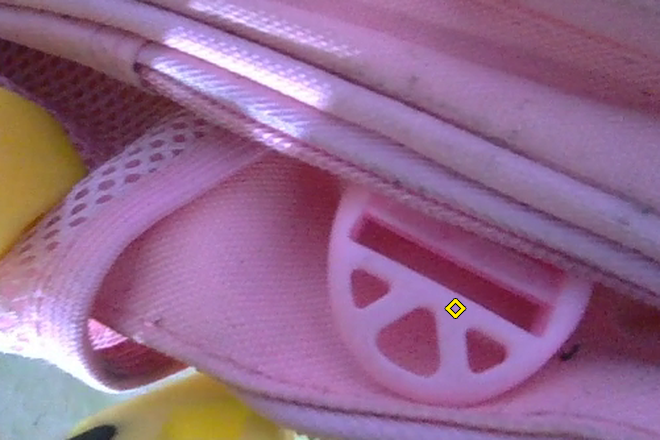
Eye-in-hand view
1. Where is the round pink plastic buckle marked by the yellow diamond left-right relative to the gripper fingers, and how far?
0.016 metres to the right.
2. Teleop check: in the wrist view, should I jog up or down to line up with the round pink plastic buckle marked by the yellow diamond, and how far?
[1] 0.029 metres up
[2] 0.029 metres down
1
